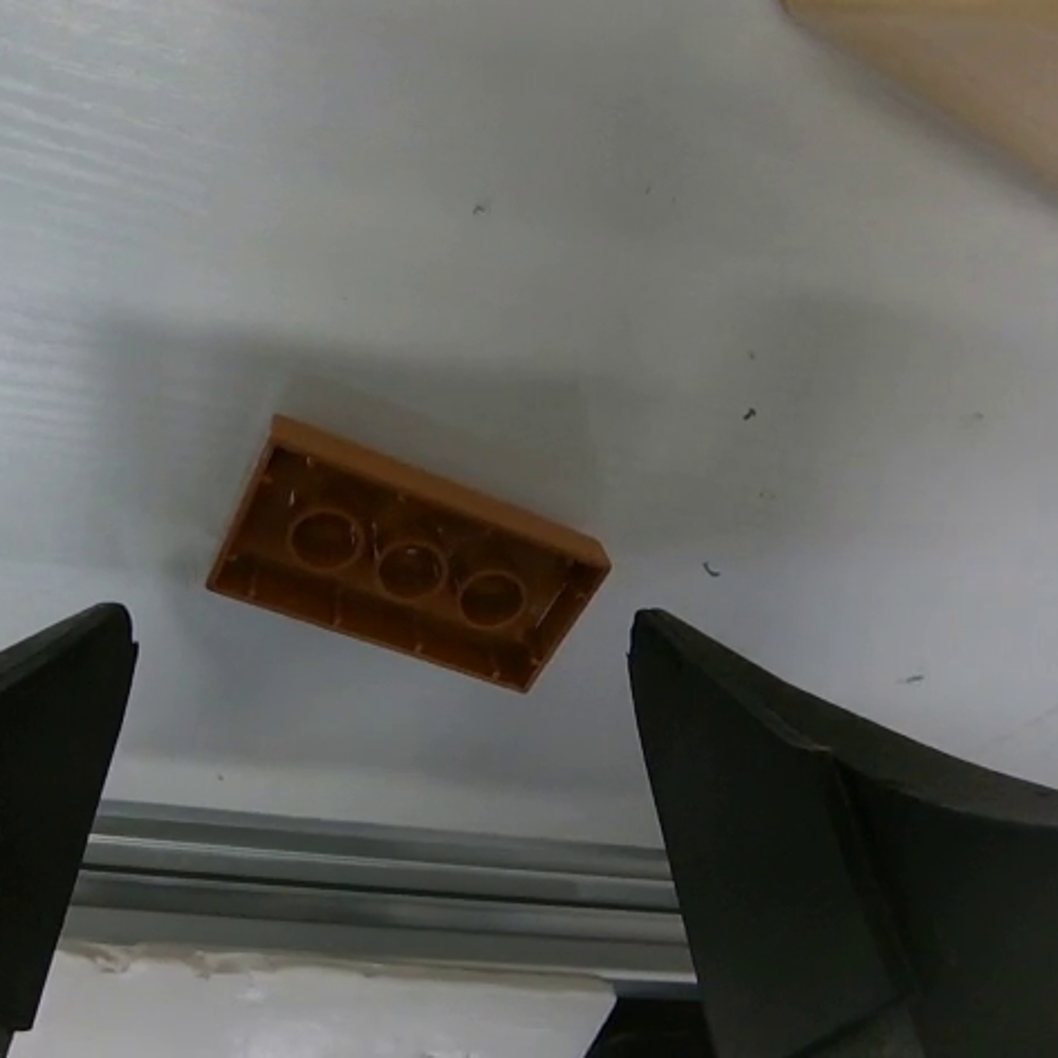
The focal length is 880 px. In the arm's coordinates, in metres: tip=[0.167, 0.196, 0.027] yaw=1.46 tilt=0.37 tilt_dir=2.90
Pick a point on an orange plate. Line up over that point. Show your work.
Orange plate: at (350, 541)
Where the gripper would land: (377, 602)
Gap right in the image ≈ -0.004 m
Gap up in the image ≈ 0.013 m
Image right, in the arm's axes = (cos(yaw), sin(yaw)) = (cos(1.46), sin(1.46)) = (0.111, 0.994)
Image up, in the arm's axes = (-sin(yaw), cos(yaw)) = (-0.994, 0.111)
Move = gap right · image right + gap up · image up = -0.004 · (0.111, 0.994) + 0.013 · (-0.994, 0.111) = (-0.013, -0.003) m
Goal = tip + move = (0.167, 0.196) + (-0.013, -0.003) = (0.154, 0.193) m
Distance to move = √((-0.013)² + (-0.003)²) = 0.013 m
Lined up before moving (within 0.02 m)? 0.013 < 0.02, so yes
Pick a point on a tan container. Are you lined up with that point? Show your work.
Tan container: at (1007, 54)
Where the gripper would land: (377, 602)
Gap right in the image ≈ 0.065 m
Gap up in the image ≈ 0.087 m
Image right, in the arm's axes = (cos(yaw), sin(yaw)) = (cos(1.46), sin(1.46)) = (0.111, 0.994)
Image up, in the arm's axes = (-sin(yaw), cos(yaw)) = (-0.994, 0.111)
Move = gap right · image right + gap up · image up = 0.065 · (0.111, 0.994) + 0.087 · (-0.994, 0.111) = (-0.079, 0.074) m
Goal = tip + move = (0.167, 0.196) + (-0.079, 0.074) = (0.088, 0.270) m
Distance to move = √((-0.079)² + 0.074²) = 0.108 m
Lined up (within 0.02 m)? 0.108 ≥ 0.02, so no
